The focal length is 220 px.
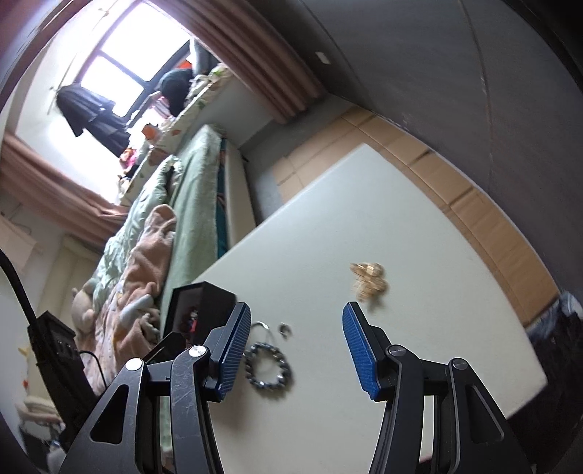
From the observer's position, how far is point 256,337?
26.4cm

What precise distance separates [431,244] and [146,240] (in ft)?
2.234

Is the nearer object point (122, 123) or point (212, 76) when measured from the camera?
point (212, 76)

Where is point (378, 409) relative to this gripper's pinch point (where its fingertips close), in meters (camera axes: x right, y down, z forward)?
(0.070, 0.097, 0.016)

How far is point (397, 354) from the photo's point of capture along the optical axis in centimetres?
7.2

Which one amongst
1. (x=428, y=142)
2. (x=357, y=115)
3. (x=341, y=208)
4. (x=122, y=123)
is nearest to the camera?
(x=341, y=208)

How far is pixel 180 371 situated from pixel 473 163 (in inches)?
30.85

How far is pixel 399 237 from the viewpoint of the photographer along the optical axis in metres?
0.205

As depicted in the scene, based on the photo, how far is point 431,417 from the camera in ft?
0.376

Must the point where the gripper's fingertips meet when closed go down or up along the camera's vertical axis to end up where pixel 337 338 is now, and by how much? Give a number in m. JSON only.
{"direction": "down", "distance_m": 0.047}

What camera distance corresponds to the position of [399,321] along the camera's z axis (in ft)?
0.569

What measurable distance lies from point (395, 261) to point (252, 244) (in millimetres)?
222

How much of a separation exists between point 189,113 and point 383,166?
1.614 m

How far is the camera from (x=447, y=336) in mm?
140

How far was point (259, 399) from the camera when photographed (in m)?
0.219

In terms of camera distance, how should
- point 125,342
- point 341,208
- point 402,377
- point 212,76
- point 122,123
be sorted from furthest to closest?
point 122,123
point 212,76
point 125,342
point 341,208
point 402,377

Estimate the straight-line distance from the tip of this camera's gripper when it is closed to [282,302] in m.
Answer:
0.139

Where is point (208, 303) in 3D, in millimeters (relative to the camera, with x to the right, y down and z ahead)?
(-114, 69, 278)

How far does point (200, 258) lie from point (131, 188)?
5.434 feet

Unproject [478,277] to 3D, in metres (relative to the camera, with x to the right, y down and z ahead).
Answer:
(0.151, 0.022, 0.139)

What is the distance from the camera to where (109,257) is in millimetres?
1005

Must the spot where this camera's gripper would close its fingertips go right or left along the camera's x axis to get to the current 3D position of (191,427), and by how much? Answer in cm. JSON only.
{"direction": "left", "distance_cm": 2.9}

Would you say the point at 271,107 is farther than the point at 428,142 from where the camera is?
Yes

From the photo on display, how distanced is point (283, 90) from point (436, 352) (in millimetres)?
1593

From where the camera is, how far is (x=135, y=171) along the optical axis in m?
1.722

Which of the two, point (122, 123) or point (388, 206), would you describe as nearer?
point (388, 206)

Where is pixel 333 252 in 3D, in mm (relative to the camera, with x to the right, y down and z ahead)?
(43, 2, 249)
